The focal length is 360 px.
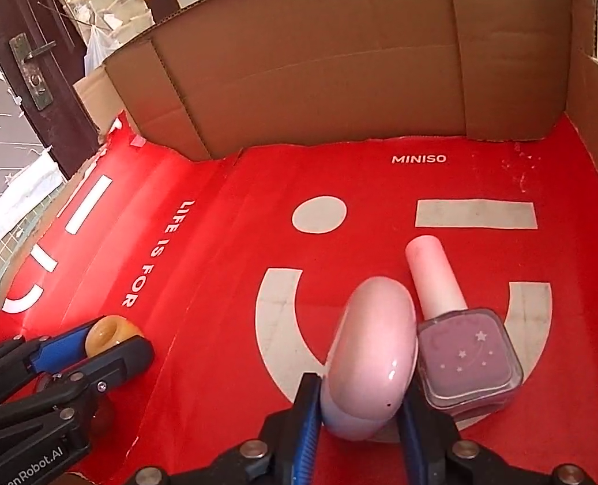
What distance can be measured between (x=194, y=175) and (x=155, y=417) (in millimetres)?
211

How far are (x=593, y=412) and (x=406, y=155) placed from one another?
0.184m

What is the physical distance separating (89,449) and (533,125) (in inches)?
11.39

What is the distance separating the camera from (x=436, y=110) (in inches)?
8.19

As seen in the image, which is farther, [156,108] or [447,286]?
[156,108]

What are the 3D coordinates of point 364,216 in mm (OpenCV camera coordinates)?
(36, -15, 194)

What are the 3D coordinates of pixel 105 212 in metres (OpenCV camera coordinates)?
(-0.161, -0.029, 0.263)

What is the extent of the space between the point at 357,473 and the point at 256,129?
244 mm

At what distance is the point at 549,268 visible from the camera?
0.131 meters

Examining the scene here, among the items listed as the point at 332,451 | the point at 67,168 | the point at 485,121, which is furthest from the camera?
the point at 67,168

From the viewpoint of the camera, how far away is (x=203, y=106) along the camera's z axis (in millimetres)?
267

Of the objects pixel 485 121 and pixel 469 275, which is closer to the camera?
pixel 469 275

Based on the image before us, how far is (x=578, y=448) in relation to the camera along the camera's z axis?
0.075 metres

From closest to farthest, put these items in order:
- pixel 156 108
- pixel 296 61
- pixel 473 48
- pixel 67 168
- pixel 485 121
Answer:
pixel 473 48
pixel 485 121
pixel 296 61
pixel 156 108
pixel 67 168

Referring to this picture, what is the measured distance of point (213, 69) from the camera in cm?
23.9

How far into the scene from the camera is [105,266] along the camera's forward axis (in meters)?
0.241

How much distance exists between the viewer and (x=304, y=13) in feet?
0.617

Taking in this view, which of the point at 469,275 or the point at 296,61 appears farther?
the point at 296,61

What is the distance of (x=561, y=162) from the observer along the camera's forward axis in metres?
0.161

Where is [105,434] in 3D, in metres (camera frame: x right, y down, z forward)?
(-0.106, 0.093, 0.144)

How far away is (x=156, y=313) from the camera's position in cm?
19.3

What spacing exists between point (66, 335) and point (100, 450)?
0.220 ft

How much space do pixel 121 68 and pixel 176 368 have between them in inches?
10.03
